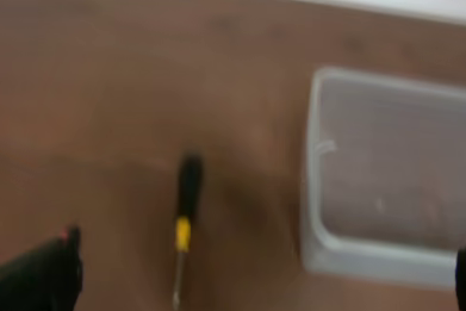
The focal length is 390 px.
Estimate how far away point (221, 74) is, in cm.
50.4
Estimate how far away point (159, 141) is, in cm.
42.7
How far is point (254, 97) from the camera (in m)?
0.488
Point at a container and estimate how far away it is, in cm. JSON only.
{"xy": [448, 166], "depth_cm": 46.4}
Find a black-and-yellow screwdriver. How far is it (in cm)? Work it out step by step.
Pixel: (191, 169)
Endpoints: (179, 307), (192, 155)
Apparent size = √((192 - 179)² + (307 - 155)²) = 153 px
Physical size ≈ 15.0 cm
Distance from the camera = focal length × physical size / apparent size = 390 × 15.0 / 153 = 38.2 cm
